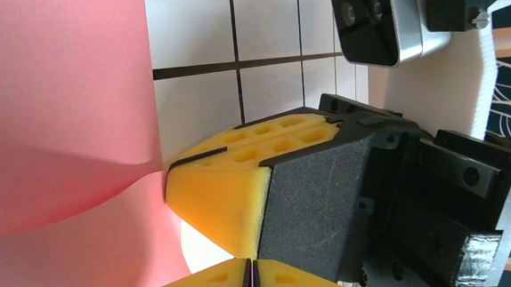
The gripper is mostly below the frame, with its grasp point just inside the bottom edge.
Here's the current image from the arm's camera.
- the partly pink paper at x=62, y=131 distance along gripper axis (cm): 2.1
- end effector line-up move for the partly pink paper at x=62, y=131 (cm): 5.4 to the left, 3.2 up
